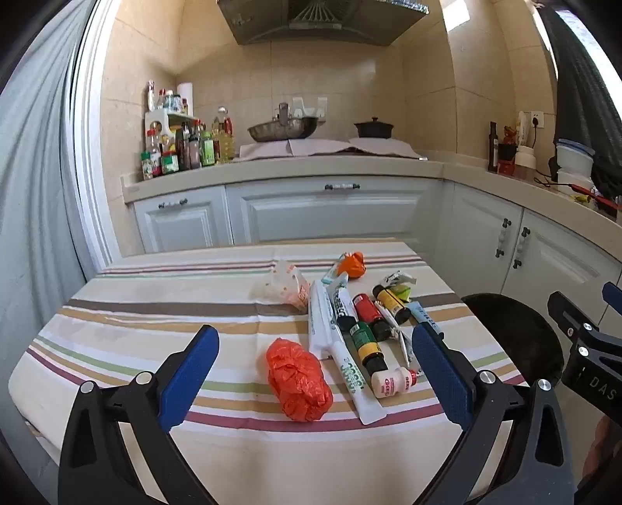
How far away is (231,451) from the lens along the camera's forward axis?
0.456 feet

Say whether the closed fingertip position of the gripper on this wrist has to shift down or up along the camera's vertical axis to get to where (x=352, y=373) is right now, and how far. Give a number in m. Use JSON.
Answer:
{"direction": "down", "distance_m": 0.072}

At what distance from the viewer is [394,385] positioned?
0.593 feet

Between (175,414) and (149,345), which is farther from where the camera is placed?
(149,345)

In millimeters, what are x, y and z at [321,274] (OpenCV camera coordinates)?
(12, 24, 405)

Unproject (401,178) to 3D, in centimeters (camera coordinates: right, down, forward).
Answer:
(31.2, -29.4, 77.7)

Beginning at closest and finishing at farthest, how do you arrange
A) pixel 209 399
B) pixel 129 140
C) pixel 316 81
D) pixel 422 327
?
pixel 422 327
pixel 209 399
pixel 129 140
pixel 316 81

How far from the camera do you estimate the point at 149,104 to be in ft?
2.203

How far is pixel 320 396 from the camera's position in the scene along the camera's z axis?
16.1 centimetres

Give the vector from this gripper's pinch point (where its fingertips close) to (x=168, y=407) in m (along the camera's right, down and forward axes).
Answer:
(-0.049, 0.015, -0.073)

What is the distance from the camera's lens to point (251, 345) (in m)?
0.257

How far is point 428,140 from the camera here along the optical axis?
99.6cm

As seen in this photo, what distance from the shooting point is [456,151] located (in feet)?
2.644

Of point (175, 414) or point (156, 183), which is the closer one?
point (175, 414)

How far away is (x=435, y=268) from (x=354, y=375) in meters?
0.875

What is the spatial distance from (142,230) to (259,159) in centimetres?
53.0

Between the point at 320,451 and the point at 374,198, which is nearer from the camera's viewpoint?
the point at 320,451

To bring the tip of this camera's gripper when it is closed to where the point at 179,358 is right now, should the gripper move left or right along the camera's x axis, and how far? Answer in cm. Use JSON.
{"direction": "left", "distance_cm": 5.4}

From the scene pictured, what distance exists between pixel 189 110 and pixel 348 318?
1.245 meters

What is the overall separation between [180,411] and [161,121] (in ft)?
3.496

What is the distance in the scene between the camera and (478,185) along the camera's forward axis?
1.943ft

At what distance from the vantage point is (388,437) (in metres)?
0.150

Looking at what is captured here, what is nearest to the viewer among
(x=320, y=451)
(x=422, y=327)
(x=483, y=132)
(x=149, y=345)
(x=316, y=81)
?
(x=422, y=327)

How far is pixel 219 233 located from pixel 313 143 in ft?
1.536

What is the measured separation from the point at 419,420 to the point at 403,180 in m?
0.789

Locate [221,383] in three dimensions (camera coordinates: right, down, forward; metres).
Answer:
(-0.094, 0.124, 0.205)

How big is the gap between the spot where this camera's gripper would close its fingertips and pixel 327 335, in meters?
0.131
